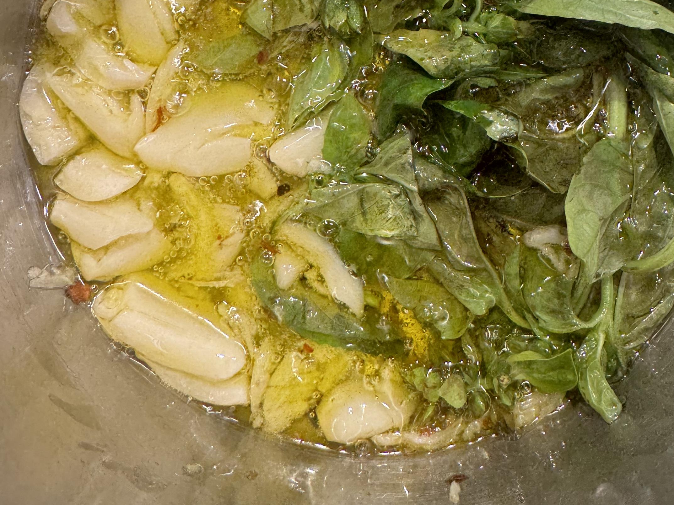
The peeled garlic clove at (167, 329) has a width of 0.6 inches.
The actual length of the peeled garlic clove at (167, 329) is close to 1.3 inches.
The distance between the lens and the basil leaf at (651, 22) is 7.2 inches.
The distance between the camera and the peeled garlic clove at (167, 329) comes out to 7.9 inches.
